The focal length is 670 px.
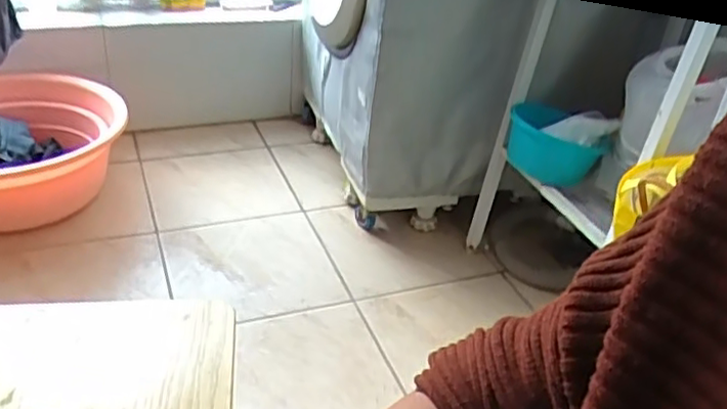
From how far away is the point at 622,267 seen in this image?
0.286 meters

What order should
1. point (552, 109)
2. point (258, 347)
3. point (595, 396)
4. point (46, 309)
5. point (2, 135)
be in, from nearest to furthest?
1. point (595, 396)
2. point (46, 309)
3. point (258, 347)
4. point (552, 109)
5. point (2, 135)

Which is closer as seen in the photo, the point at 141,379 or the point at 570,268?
the point at 141,379

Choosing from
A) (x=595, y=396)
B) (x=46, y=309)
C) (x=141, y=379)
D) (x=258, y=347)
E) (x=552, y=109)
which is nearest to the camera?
(x=595, y=396)

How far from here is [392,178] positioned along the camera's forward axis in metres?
1.322

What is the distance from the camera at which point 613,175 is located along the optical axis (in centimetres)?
117.5

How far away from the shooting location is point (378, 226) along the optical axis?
4.674 ft

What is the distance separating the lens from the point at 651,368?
9.69 inches

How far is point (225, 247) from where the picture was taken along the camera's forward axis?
132.0 cm

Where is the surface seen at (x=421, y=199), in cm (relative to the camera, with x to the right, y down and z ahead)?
(11.9, -1.0, 138.7)

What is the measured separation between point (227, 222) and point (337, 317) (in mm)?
359

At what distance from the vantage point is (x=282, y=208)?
145.3 centimetres

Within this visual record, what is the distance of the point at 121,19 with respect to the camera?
154.3cm

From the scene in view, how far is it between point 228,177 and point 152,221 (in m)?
0.220

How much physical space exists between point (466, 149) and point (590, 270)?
1062 millimetres

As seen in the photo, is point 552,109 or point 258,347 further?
point 552,109

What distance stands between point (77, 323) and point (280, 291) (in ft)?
2.322

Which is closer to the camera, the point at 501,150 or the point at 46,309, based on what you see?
the point at 46,309

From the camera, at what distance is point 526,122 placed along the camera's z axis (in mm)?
1195

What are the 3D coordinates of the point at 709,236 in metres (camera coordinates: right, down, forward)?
(0.122, 0.011, 0.237)

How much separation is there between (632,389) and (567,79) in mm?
1098

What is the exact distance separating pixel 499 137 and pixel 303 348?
21.74 inches

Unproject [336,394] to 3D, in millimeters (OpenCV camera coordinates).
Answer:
(-40, 280, 993)
